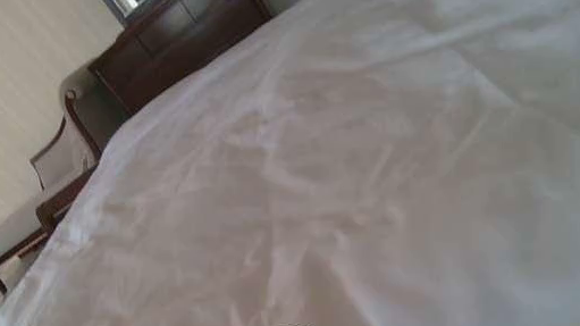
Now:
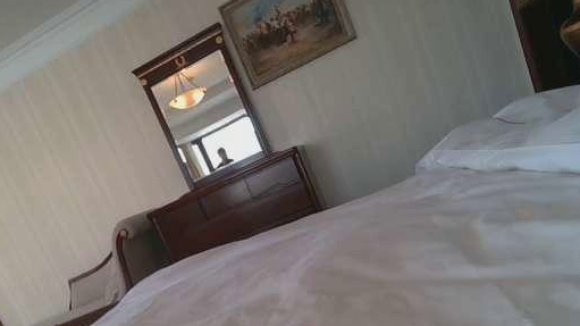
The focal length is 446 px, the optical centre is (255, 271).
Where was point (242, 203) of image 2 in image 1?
[185, 30]
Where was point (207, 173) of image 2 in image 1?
[136, 3]
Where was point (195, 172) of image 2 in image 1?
[123, 4]
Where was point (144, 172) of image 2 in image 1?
[67, 17]
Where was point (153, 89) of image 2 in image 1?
out of view
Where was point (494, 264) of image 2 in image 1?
[451, 28]
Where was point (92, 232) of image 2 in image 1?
[35, 102]
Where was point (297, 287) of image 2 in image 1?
[275, 98]
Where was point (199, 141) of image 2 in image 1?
out of view
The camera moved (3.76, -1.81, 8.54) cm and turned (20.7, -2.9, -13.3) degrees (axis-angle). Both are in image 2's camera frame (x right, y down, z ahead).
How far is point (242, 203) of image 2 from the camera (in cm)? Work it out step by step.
Same point in image 1: (185, 30)
Lens distortion: small
With the camera's turn undone = (185, 30) rotated by (-20.7, 2.9, 13.3) degrees = (248, 204)
Shift in x = 248 − 242 = 6 px, too small to triangulate
Depth ≈ 303.5 cm
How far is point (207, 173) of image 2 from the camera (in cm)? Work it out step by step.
Same point in image 1: (136, 3)
Lens distortion: small
With the camera's turn undone = (136, 3) rotated by (-20.7, 2.9, 13.3) degrees = (213, 176)
Shift in x = 213 − 207 = 6 px, too small to triangulate
Depth ≈ 346.3 cm
